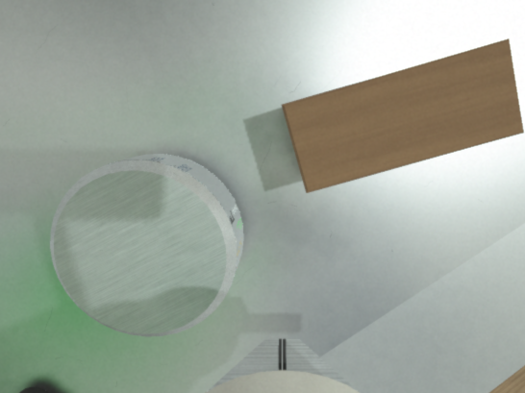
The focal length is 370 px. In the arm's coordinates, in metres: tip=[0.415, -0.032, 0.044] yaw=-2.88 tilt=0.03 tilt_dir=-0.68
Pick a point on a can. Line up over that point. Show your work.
Can: pixel (147, 244)
Spot straight below the gripper: (284, 277)
Gap right in the image ~ -0.060 m
Gap up in the image ~ 0.031 m
Image right, in the arm's axes = (cos(yaw), sin(yaw)) = (cos(-2.88), sin(-2.88)) = (-0.966, -0.259)
Image up, in the arm's axes = (-sin(yaw), cos(yaw)) = (0.259, -0.966)
Move = gap right * image right + gap up * image up = -0.060 * (-0.966, -0.259) + 0.031 * (0.259, -0.966) = (0.066, -0.014) m
Goal = tip + move = (0.415, -0.032) + (0.066, -0.014) = (0.481, -0.046) m
Distance to move = sqrt(0.066**2 + (-0.014)**2) = 0.067 m
Lined up already (within 0.02 m)? 0.067 >= 0.02, so no
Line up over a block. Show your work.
Block: pixel (406, 116)
Spot straight below the gripper: (284, 277)
Gap right in the image ~ 0.048 m
Gap up in the image ~ 0.087 m
Image right, in the arm's axes = (cos(yaw), sin(yaw)) = (cos(-2.88), sin(-2.88)) = (-0.966, -0.259)
Image up, in the arm's axes = (-sin(yaw), cos(yaw)) = (0.259, -0.966)
Move = gap right * image right + gap up * image up = 0.048 * (-0.966, -0.259) + 0.087 * (0.259, -0.966) = (-0.024, -0.096) m
Goal = tip + move = (0.415, -0.032) + (-0.024, -0.096) = (0.391, -0.128) m
Distance to move = sqrt((-0.024)**2 + (-0.096)**2) = 0.099 m
Lined up already (within 0.02 m)? 0.099 >= 0.02, so no
